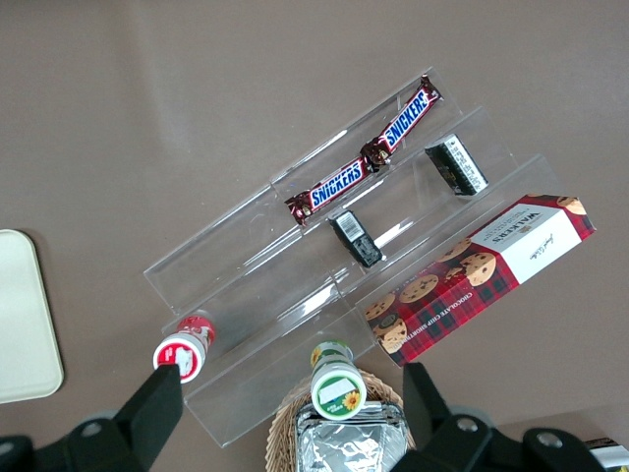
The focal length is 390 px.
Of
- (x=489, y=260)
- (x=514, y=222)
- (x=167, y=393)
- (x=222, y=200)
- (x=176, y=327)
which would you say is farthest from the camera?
(x=222, y=200)

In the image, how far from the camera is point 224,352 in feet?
1.96

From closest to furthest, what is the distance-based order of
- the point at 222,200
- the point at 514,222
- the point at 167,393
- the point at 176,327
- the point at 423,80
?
the point at 167,393 → the point at 514,222 → the point at 176,327 → the point at 423,80 → the point at 222,200

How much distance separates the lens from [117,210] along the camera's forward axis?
57.2 cm

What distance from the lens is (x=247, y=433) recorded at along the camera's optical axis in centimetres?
62.5

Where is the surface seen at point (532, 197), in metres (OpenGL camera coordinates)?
(0.242, 0.041, -0.449)

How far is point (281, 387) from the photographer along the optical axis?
1.807ft

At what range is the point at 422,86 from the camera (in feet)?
1.69

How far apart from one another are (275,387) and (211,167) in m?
0.33

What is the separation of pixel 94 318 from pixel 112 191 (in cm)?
19.3

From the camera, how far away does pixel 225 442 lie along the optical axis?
0.52 m

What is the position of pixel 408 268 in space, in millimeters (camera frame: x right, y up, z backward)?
(130, -53, -579)

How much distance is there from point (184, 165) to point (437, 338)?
1.373 feet

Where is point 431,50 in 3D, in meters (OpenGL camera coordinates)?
(0.162, 0.265, -0.569)

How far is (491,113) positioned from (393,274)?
0.926 ft

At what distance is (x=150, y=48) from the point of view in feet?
1.82

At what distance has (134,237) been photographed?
57.7 cm

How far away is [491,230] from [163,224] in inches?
17.51

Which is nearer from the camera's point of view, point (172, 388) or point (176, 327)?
point (172, 388)

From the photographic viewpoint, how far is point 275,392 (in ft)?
1.80

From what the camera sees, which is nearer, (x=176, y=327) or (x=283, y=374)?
(x=176, y=327)

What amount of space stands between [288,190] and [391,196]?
156 millimetres
